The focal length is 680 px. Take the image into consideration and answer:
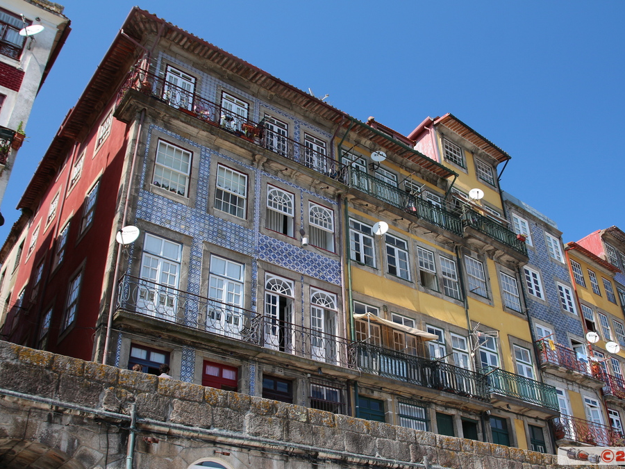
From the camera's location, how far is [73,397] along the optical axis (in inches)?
308

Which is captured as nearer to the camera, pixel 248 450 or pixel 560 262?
pixel 248 450

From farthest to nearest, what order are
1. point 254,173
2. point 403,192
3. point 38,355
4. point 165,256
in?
point 403,192, point 254,173, point 165,256, point 38,355

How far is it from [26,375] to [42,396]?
11.1 inches

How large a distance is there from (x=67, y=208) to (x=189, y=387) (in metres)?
12.5

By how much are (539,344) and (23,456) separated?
1828 cm

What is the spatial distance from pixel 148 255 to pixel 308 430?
6479 millimetres

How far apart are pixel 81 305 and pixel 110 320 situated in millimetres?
2296

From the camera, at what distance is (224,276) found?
1541 centimetres

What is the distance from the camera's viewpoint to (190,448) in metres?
8.41

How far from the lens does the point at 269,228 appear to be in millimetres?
16938

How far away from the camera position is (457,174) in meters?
24.4

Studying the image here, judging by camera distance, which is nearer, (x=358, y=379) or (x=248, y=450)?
(x=248, y=450)

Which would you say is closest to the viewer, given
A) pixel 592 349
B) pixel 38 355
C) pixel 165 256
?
pixel 38 355

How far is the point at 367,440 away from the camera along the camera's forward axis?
1001cm

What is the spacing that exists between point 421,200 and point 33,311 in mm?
11626

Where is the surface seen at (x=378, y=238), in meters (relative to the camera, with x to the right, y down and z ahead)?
(1.88, 0.12, 19.53)

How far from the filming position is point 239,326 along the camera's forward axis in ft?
48.8

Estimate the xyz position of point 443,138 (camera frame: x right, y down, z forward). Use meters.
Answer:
(4.89, -3.58, 25.35)

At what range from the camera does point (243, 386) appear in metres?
14.2

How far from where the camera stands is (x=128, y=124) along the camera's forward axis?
1649 cm

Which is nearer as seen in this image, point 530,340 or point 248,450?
point 248,450

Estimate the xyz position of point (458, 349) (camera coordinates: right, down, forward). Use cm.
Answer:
(421, 332, 1952)
